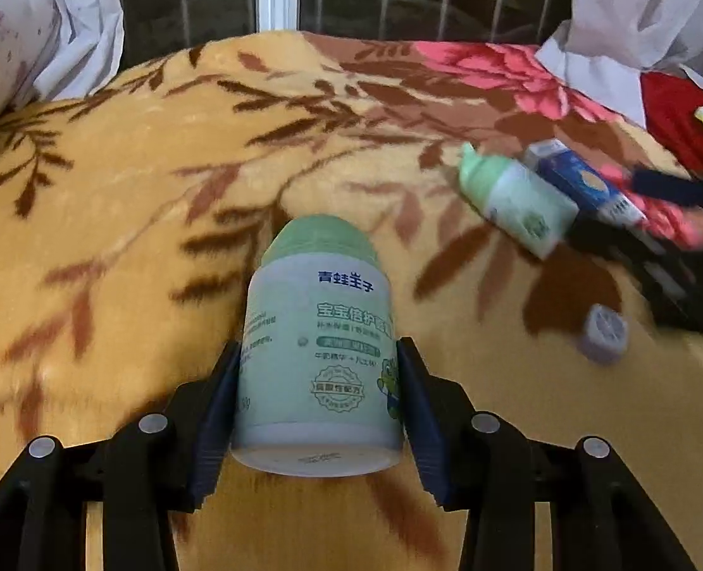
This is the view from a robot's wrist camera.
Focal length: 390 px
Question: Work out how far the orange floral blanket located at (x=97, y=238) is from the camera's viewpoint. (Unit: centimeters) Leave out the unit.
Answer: 21.3

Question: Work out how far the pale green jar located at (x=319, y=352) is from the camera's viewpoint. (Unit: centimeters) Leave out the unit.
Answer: 9.5

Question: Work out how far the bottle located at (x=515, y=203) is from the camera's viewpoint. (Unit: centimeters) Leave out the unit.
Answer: 23.6

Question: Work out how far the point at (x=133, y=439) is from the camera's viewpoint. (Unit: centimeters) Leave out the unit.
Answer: 6.7

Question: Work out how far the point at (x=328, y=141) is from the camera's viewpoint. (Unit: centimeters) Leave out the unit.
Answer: 31.3

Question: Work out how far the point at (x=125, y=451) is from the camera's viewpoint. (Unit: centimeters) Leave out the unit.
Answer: 6.3

